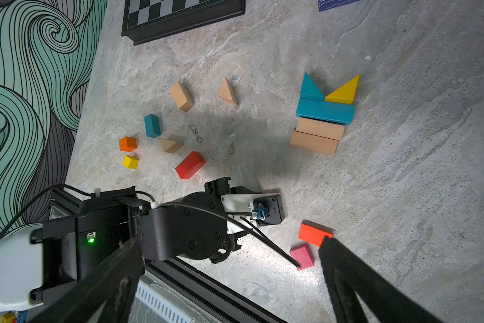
Operator: If the teal bar seen at (325, 111) and the tan block seen at (181, 96) swapped places, which way would the tan block seen at (181, 96) have to move across the image, left or right?
Robot: right
Operator: If this photo were printed on clear film and viewed from the back, would the teal bar seen at (325, 111) be on the left or right of the tan block seen at (181, 96)?
Robot: left
Operator: Relative to the teal wedge seen at (309, 87), is a leftward gripper move in the camera view a move toward or away from it?
Robot: away from
